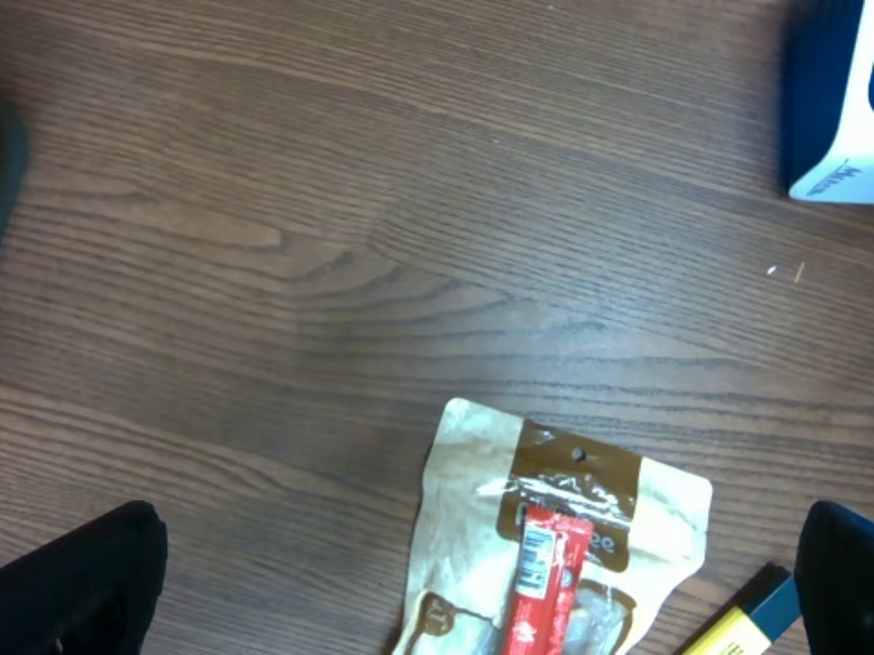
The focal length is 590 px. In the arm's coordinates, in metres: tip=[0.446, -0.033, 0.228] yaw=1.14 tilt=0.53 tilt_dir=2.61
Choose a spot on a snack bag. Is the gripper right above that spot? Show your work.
Snack bag: at (508, 464)
Going straight down, the gripper lands at: (447, 420)
Error right in the image ≈ 0.033 m
Error up in the image ≈ -0.022 m
Image right, in the arm's axes = (cos(yaw), sin(yaw)) = (cos(1.14), sin(1.14)) = (0.418, 0.909)
Image up, in the arm's axes = (-sin(yaw), cos(yaw)) = (-0.909, 0.418)
Move = error right × image right + error up × image up = 0.033 × (0.418, 0.909) + (-0.022) × (-0.909, 0.418) = (0.034, 0.021) m
New position = tip + move = (0.446, -0.033) + (0.034, 0.021) = (0.480, -0.012) m
Length of the move = √(0.034² + 0.021²) = 0.040 m
Lined up (within 0.02 m)? 0.040 ≥ 0.02, so no
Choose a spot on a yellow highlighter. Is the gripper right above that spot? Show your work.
Yellow highlighter: at (754, 621)
Going straight down, the gripper lands at: (447, 420)
Error right in the image ≈ 0.165 m
Error up in the image ≈ -0.105 m
Image right, in the arm's axes = (cos(yaw), sin(yaw)) = (cos(1.14), sin(1.14)) = (0.418, 0.909)
Image up, in the arm's axes = (-sin(yaw), cos(yaw)) = (-0.909, 0.418)
Move = error right × image right + error up × image up = 0.165 × (0.418, 0.909) + (-0.105) × (-0.909, 0.418) = (0.164, 0.106) m
New position = tip + move = (0.446, -0.033) + (0.164, 0.106) = (0.610, 0.073) m
Length of the move = √(0.164² + 0.106²) = 0.195 m
Lined up (within 0.02 m)? 0.195 ≥ 0.02, so no
